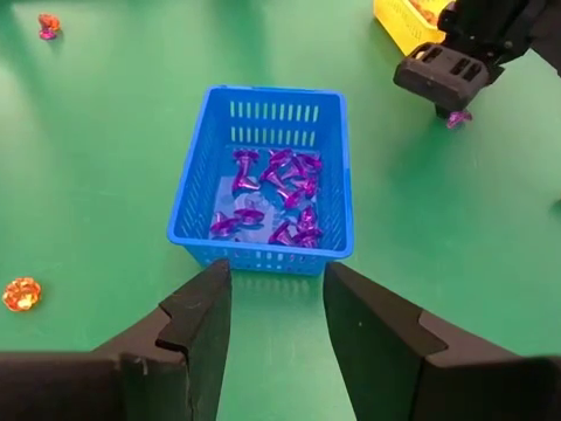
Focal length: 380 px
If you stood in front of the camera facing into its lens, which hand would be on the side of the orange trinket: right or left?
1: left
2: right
2
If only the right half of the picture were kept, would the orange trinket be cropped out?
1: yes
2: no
1
